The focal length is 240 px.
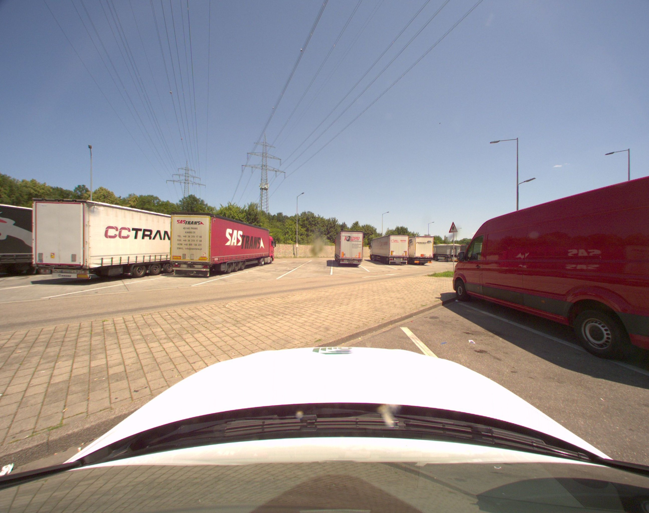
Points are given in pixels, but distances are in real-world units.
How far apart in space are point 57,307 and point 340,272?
53.2ft

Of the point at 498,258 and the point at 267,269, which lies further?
the point at 267,269

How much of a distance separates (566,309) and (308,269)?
66.7 ft

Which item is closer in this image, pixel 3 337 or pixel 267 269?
pixel 3 337

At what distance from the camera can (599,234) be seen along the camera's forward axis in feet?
11.9

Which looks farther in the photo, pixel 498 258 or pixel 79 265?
pixel 79 265

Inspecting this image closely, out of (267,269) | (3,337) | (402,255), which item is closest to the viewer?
(3,337)

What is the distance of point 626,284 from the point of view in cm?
320

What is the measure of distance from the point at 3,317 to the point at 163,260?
11099mm

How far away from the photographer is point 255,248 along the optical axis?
931 inches

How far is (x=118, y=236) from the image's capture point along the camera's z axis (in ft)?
43.0

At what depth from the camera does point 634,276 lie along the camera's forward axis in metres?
3.14

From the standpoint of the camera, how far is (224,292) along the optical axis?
9.84 metres

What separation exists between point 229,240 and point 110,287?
24.6ft

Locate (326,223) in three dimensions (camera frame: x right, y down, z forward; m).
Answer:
(-0.61, -7.78, 59.76)

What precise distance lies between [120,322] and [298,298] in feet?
14.1

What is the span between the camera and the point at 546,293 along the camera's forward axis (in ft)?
14.9

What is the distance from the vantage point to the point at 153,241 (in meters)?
15.6

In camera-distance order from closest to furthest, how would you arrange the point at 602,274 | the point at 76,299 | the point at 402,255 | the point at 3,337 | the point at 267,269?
the point at 602,274
the point at 3,337
the point at 76,299
the point at 267,269
the point at 402,255

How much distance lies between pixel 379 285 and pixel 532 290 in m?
6.21

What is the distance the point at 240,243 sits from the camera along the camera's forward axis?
19686mm

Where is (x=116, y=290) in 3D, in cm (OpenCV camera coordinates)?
(-948, 154, 1085)

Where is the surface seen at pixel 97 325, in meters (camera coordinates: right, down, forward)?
(-4.60, 1.37, 4.82)
